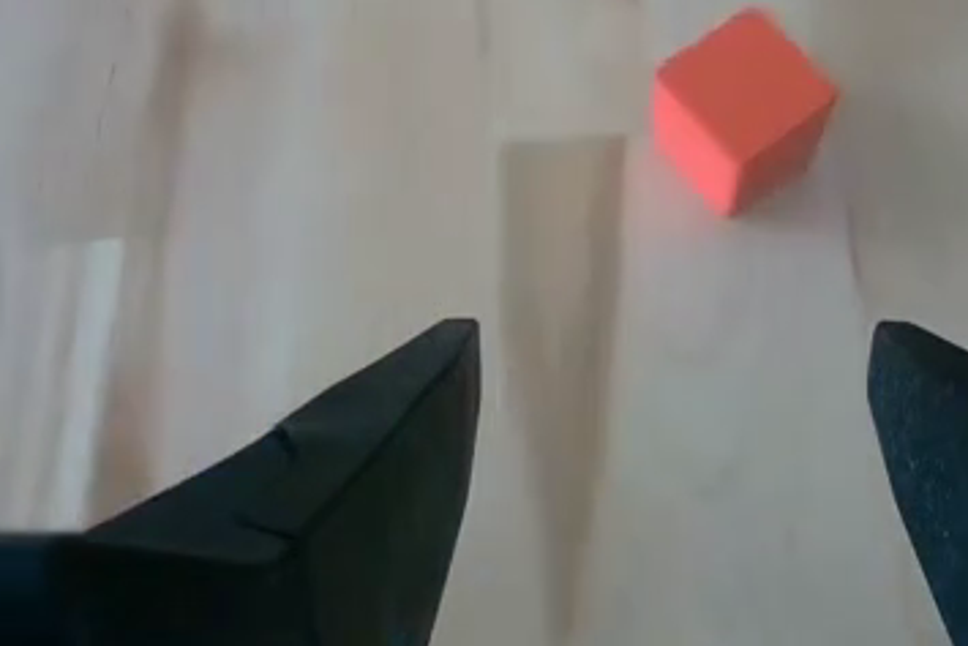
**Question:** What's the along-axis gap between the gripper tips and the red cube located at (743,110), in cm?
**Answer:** 8.6

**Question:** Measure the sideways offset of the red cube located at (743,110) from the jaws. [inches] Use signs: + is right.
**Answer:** 0.7

